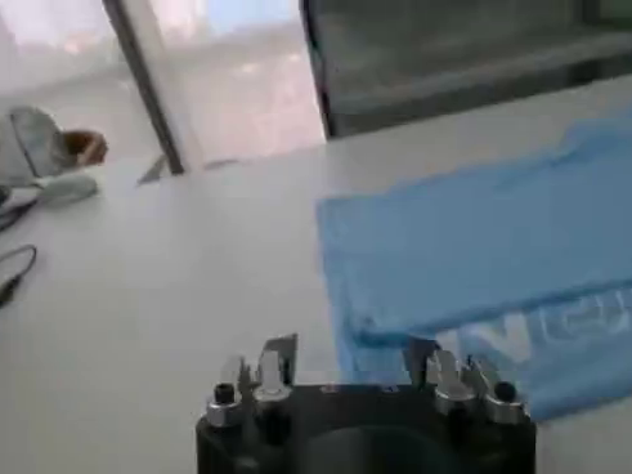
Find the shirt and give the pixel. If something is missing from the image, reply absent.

column 530, row 259

